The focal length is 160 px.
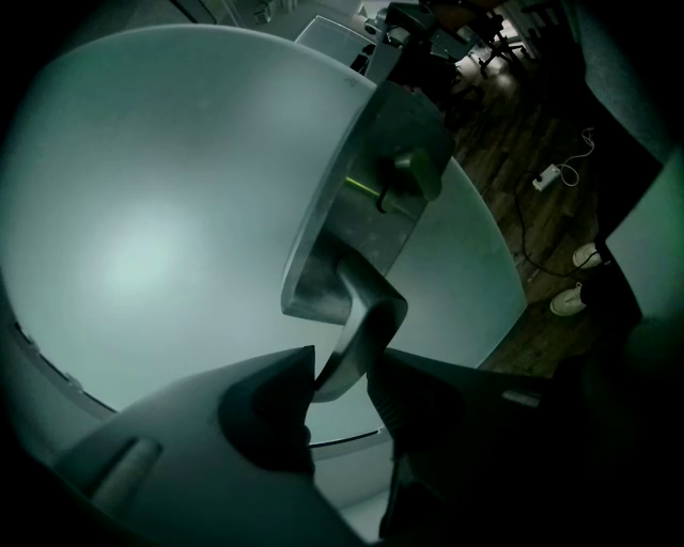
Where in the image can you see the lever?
(363, 321)

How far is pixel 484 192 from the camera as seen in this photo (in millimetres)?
842

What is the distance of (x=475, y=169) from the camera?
91.4 centimetres
